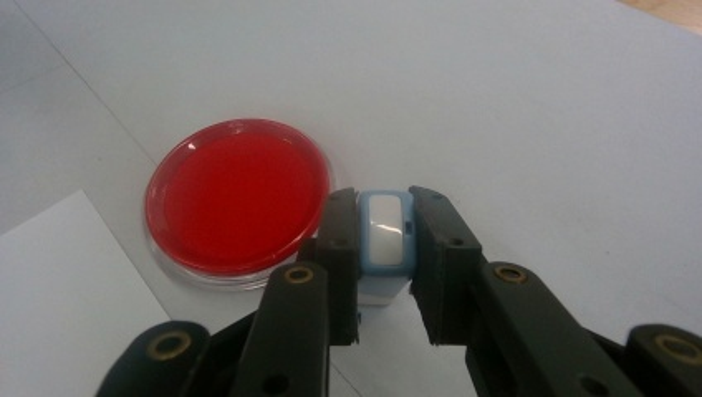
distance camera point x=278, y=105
0.19 meters.
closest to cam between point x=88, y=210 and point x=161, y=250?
Point x=161, y=250.
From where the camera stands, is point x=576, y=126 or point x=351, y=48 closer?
Point x=576, y=126.
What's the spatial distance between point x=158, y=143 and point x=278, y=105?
0.06 meters.
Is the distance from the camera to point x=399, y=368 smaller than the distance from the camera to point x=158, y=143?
Yes.
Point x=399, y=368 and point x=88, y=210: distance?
0.15 meters.
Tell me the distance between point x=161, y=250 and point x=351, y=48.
0.16 meters.
